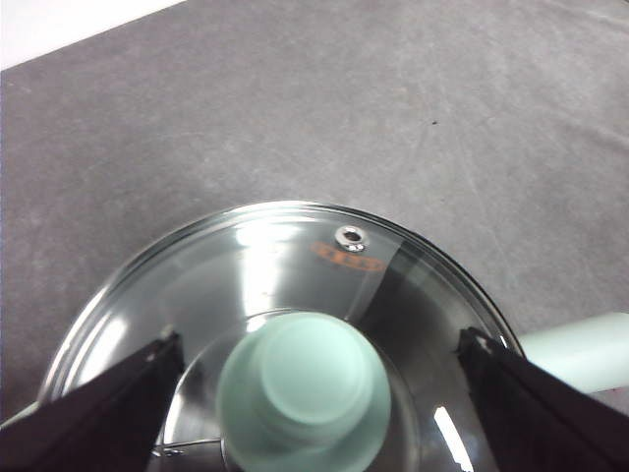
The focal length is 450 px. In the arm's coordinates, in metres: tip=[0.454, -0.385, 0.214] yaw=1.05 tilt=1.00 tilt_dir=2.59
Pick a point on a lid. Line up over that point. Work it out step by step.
Lid: at (246, 265)
Going straight down, the gripper lands at: (325, 343)
Gap right in the image ≈ -0.030 m
Gap up in the image ≈ 0.048 m
Image right, in the arm's axes = (cos(yaw), sin(yaw)) = (cos(1.05), sin(1.05)) = (0.498, 0.867)
Image up, in the arm's axes = (-sin(yaw), cos(yaw)) = (-0.867, 0.498)
Move = gap right * image right + gap up * image up = -0.030 * (0.498, 0.867) + 0.048 * (-0.867, 0.498) = (-0.057, -0.002) m
Target = tip + move = (0.454, -0.385) + (-0.057, -0.002) = (0.397, -0.387) m
Length of the move = sqrt((-0.057)^2 + (-0.002)^2) = 0.057 m
Lined up to begin with (within 0.02 m)? 0.057 >= 0.02, so no
